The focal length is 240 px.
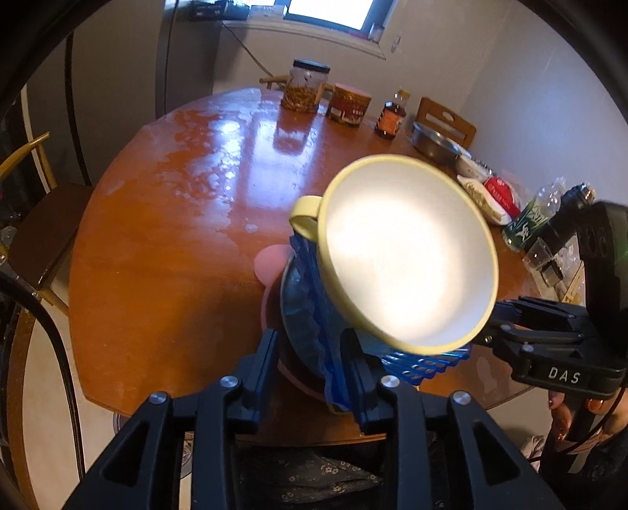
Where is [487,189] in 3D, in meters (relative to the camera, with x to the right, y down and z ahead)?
(0.492, -0.237, 0.513)

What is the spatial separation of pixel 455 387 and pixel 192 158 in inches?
17.43

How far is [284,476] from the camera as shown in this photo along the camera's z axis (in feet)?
0.691

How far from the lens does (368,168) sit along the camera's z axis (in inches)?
4.50

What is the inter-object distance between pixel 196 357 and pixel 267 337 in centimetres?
9.1

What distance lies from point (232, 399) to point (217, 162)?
32.0cm

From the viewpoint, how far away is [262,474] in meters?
0.214

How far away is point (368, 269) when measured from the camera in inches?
4.65

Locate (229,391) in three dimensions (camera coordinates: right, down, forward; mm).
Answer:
(-28, 40, 72)

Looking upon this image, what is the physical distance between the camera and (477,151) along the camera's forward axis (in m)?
1.023

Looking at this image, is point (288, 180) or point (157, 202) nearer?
point (157, 202)

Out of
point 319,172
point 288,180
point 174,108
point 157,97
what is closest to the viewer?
point 288,180

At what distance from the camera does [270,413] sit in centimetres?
15.3

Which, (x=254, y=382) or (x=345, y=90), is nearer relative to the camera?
(x=254, y=382)

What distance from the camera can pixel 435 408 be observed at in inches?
2.60

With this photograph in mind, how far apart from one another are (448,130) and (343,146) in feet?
3.810

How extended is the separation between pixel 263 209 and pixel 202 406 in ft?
0.766

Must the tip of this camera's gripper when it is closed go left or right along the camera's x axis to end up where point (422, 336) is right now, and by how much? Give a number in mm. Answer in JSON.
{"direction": "right", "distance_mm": 55}

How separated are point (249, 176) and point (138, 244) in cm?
16.8

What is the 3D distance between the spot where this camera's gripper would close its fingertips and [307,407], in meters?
0.073

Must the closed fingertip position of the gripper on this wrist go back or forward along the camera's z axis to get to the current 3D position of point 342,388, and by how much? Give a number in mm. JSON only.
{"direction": "back", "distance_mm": 21}

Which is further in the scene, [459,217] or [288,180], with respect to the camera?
[288,180]

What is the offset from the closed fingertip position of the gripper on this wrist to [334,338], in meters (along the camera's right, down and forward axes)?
(0.012, -0.002, -0.011)

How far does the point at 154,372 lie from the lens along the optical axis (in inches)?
5.57

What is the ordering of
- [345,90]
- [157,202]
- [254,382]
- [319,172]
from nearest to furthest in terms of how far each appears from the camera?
1. [254,382]
2. [157,202]
3. [319,172]
4. [345,90]

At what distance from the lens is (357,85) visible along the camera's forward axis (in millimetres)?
1063

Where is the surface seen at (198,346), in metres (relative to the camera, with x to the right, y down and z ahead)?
(-0.087, 0.055, 0.164)
